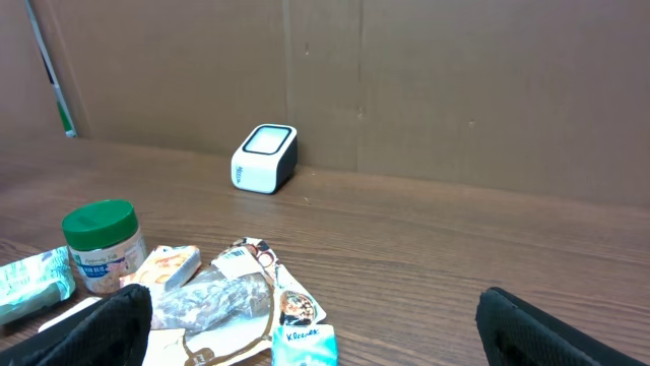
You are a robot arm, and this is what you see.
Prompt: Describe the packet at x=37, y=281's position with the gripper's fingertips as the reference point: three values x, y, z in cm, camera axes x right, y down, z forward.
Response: -29.0, 6.6, 23.8

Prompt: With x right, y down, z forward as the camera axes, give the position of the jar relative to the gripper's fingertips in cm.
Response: -22.3, 1.1, 23.3

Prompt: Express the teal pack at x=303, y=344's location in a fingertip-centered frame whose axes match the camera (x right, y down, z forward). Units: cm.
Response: -1.5, 9.7, 17.1

